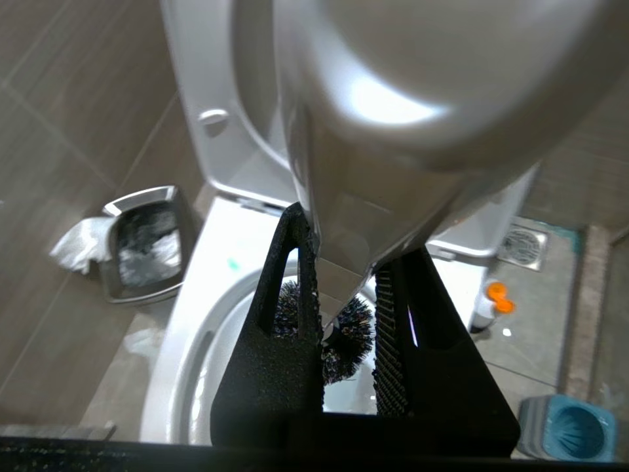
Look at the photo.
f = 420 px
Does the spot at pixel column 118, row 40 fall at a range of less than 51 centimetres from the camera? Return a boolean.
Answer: False
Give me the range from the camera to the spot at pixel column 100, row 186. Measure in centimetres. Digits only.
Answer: 81.7
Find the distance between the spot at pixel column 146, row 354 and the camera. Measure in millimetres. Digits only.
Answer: 1013
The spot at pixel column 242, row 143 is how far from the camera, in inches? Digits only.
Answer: 20.4
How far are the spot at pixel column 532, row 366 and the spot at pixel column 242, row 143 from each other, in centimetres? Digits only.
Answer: 78.2
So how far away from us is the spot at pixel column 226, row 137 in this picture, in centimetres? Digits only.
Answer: 51.9
